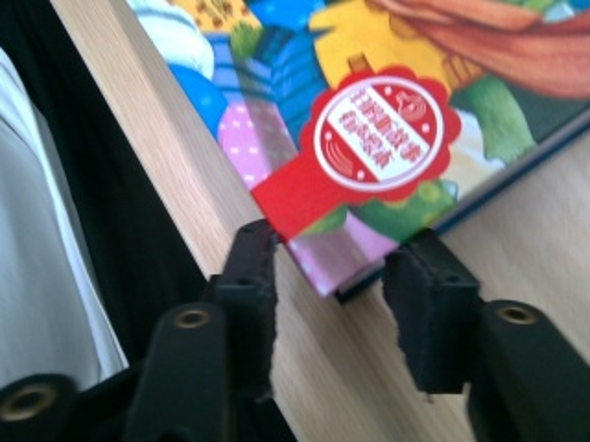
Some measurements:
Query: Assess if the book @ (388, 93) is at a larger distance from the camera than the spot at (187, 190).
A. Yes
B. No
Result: B
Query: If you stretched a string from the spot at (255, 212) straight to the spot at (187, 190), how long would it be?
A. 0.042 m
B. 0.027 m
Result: B
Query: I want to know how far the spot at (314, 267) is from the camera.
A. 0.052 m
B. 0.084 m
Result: B
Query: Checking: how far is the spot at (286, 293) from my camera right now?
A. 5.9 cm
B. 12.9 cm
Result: B
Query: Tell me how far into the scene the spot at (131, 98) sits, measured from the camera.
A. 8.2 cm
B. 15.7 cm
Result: B
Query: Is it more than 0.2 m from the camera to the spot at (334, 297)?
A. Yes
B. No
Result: B
